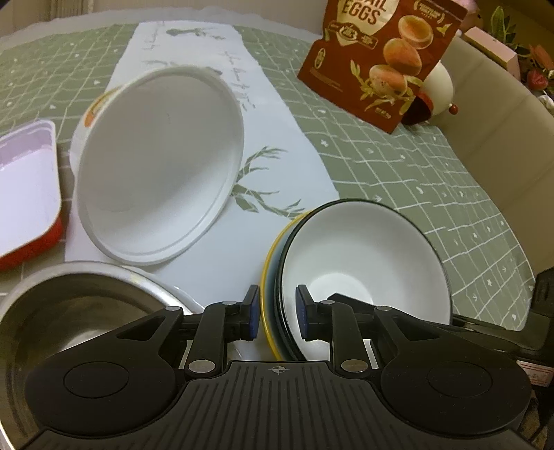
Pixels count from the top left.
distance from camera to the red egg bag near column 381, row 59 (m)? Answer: Roughly 0.393 m.
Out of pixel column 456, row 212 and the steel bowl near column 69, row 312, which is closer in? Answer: The steel bowl near column 69, row 312.
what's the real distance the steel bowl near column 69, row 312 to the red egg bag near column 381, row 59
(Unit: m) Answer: Roughly 0.579 m.
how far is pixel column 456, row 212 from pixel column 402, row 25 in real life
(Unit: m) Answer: Roughly 0.376 m.
